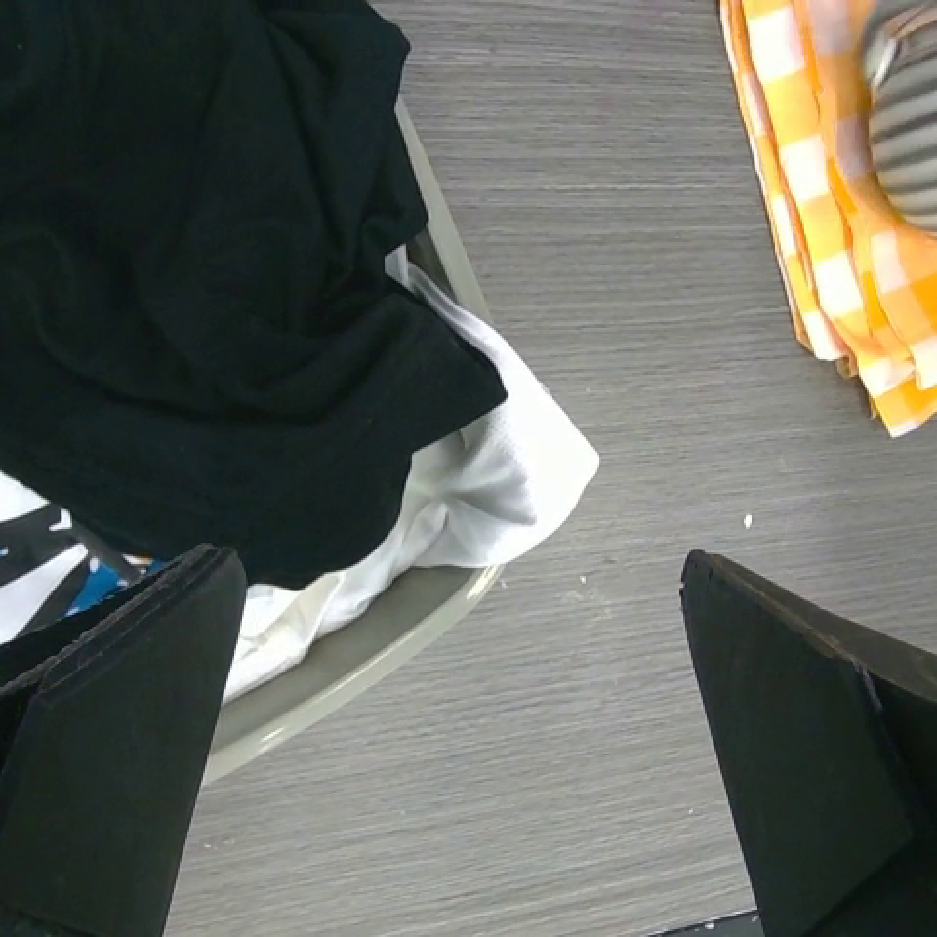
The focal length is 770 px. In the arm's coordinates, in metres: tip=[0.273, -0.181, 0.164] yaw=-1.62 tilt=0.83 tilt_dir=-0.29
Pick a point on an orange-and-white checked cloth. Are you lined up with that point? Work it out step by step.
Orange-and-white checked cloth: at (920, 317)
Spot straight below the gripper: (397, 518)
Error right in the picture ≈ 0.236 m
Error up in the picture ≈ 0.072 m
Picture right, in the arm's axes = (cos(yaw), sin(yaw)) = (cos(-1.62), sin(-1.62)) = (-0.049, -0.999)
Picture up, in the arm's axes = (-sin(yaw), cos(yaw)) = (0.999, -0.049)
Move = error right * picture right + error up * picture up = 0.236 * (-0.049, -0.999) + 0.072 * (0.999, -0.049) = (0.060, -0.239) m
New position = tip + move = (0.273, -0.181) + (0.060, -0.239) = (0.333, -0.420) m
Length of the move = sqrt(0.060^2 + (-0.239)^2) = 0.246 m
Lined up (within 0.02 m)? 0.246 >= 0.02, so no
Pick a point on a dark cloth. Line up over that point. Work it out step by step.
Dark cloth: at (131, 209)
Spot straight below the gripper: (397, 518)
Error right in the picture ≈ -0.071 m
Error up in the picture ≈ 0.086 m
Picture right, in the arm's axes = (cos(yaw), sin(yaw)) = (cos(-1.62), sin(-1.62)) = (-0.049, -0.999)
Picture up, in the arm's axes = (-sin(yaw), cos(yaw)) = (0.999, -0.049)
Move = error right * picture right + error up * picture up = -0.071 * (-0.049, -0.999) + 0.086 * (0.999, -0.049) = (0.089, 0.067) m
New position = tip + move = (0.273, -0.181) + (0.089, 0.067) = (0.362, -0.114) m
Length of the move = sqrt(0.089^2 + 0.067^2) = 0.111 m
Lined up before moving (within 0.02 m)? 0.111 >= 0.02, so no
